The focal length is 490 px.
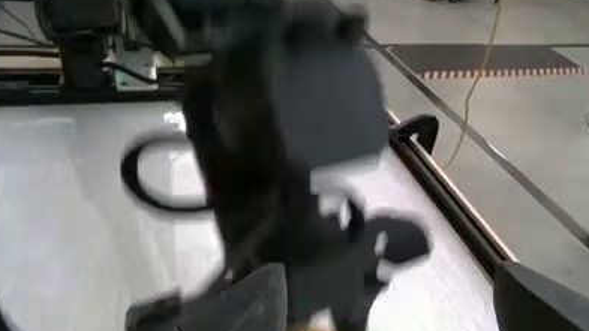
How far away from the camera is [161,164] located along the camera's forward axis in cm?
57.0

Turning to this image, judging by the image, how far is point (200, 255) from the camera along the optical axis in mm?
453

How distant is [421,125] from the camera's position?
0.648 metres

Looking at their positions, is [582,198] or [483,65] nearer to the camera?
[582,198]

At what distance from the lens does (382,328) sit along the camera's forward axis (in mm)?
396

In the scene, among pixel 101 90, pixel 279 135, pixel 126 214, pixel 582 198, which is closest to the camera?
pixel 279 135

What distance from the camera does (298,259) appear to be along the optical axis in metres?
0.228

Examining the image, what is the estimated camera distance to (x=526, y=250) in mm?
1763

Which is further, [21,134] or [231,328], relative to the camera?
[21,134]

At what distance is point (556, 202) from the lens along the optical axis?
2.031 metres

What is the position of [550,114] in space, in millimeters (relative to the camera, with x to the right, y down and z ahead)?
(1534, -308, 2787)

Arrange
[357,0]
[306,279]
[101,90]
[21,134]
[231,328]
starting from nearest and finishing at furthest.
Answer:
1. [231,328]
2. [306,279]
3. [21,134]
4. [101,90]
5. [357,0]

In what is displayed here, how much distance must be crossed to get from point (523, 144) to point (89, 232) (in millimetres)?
2426

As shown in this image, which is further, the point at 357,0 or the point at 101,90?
the point at 357,0

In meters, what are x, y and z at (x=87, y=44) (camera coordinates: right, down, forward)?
(-0.252, -0.148, 0.640)

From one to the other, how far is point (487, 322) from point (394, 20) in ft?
12.458

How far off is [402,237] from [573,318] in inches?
9.12

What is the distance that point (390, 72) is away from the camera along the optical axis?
3045 mm

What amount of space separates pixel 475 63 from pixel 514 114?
0.729m

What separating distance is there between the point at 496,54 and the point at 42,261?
3.635 m

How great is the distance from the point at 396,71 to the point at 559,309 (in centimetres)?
310.2

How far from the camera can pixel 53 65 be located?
28.68 inches

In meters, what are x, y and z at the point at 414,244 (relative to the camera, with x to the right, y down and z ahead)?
(0.077, 0.051, 0.301)
